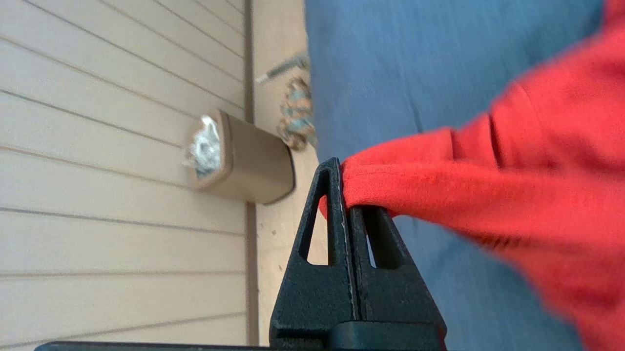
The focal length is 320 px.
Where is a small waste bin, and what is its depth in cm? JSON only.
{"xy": [239, 163], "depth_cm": 95.7}
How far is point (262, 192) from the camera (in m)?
1.12
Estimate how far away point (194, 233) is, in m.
1.01
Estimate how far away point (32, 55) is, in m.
0.78
